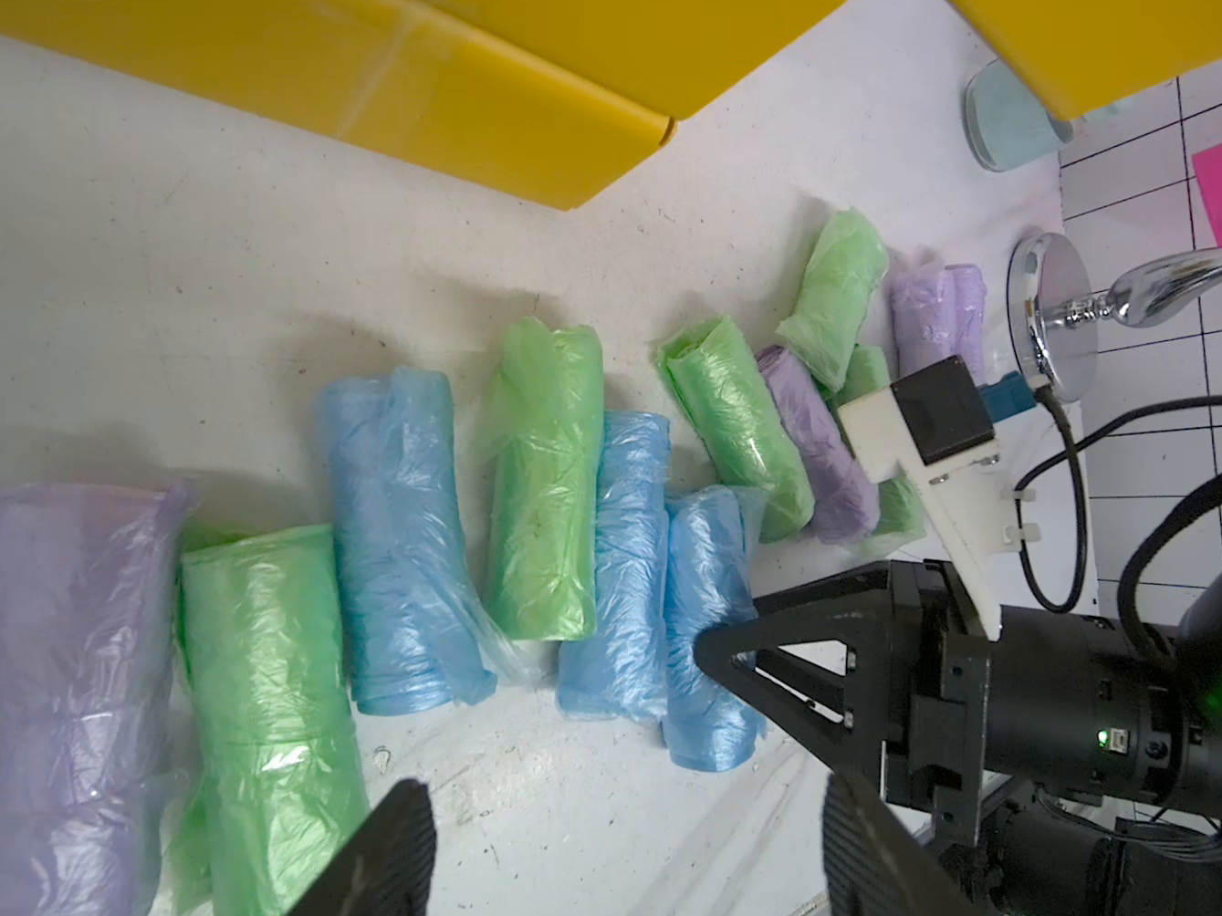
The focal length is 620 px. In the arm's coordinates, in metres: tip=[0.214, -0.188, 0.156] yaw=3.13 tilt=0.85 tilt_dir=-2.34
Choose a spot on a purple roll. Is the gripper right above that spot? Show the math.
Purple roll: at (61, 713)
Spot straight below the gripper: (382, 667)
Offset right in the image ≈ -0.071 m
Offset up in the image ≈ -0.001 m
Image right, in the arm's axes = (cos(yaw), sin(yaw)) = (cos(3.13), sin(3.13)) = (-1.000, 0.012)
Image up, in the arm's axes = (-sin(yaw), cos(yaw)) = (-0.012, -1.000)
Move = offset right * image right + offset up * image up = -0.071 * (-1.000, 0.012) + (-0.001) * (-0.012, -1.000) = (0.071, 0.000) m
New position = tip + move = (0.214, -0.188) + (0.071, 0.000) = (0.285, -0.188) m
Distance to move = sqrt(0.071^2 + 0.000^2) = 0.071 m
Lined up (within 0.02 m)? 0.071 >= 0.02, so no
